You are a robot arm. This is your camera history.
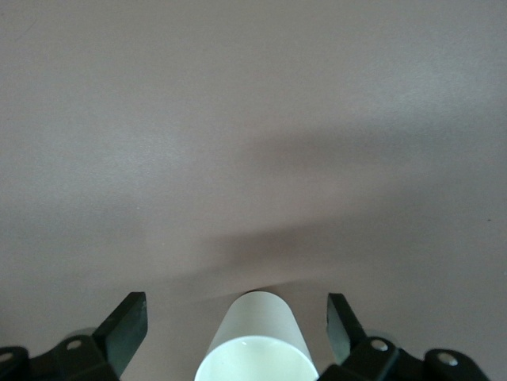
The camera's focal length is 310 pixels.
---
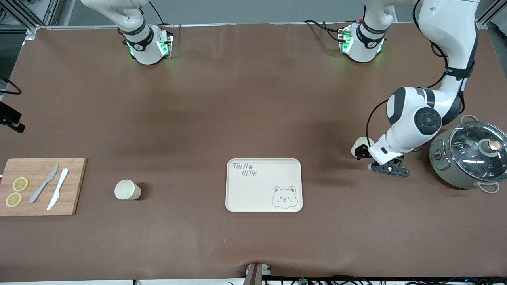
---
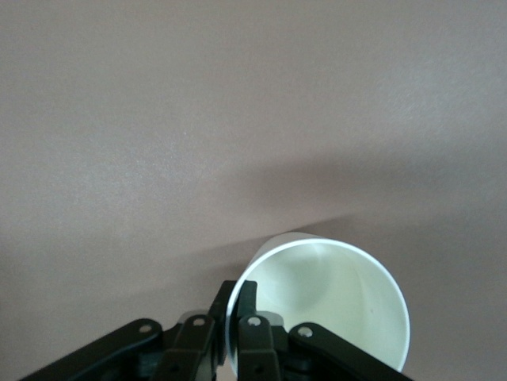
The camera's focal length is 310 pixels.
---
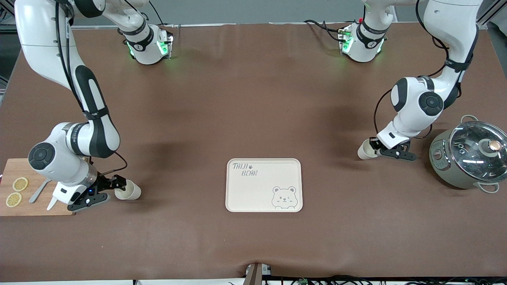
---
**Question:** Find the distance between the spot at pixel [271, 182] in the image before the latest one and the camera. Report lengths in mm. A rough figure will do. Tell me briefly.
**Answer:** Roughly 205 millimetres from the viewpoint.

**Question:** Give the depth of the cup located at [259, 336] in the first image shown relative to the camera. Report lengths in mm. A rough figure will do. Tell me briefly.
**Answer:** Looks like 178 millimetres.

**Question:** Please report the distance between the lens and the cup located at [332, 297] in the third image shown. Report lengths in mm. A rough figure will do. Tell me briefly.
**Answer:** Maybe 198 millimetres.

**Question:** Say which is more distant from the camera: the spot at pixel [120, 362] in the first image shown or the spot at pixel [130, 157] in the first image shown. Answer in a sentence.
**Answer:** The spot at pixel [130, 157] in the first image shown is further.

